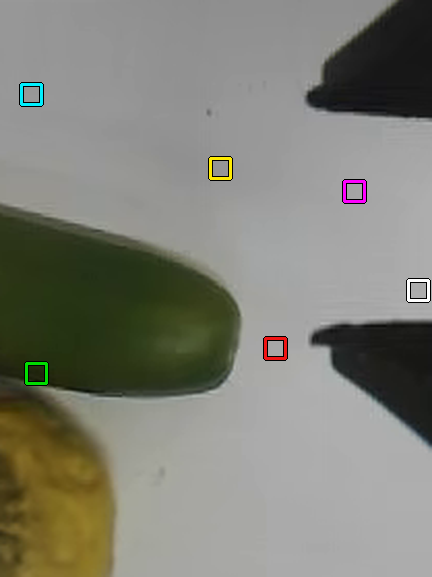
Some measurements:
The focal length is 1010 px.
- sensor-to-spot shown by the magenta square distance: 31.1 centimetres
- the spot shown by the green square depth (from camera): 30.4 centimetres
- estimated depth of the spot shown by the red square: 32.0 centimetres
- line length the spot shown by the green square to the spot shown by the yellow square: 8.5 centimetres
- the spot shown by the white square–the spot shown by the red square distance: 4.7 centimetres
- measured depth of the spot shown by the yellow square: 31.9 centimetres
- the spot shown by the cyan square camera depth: 33.0 centimetres
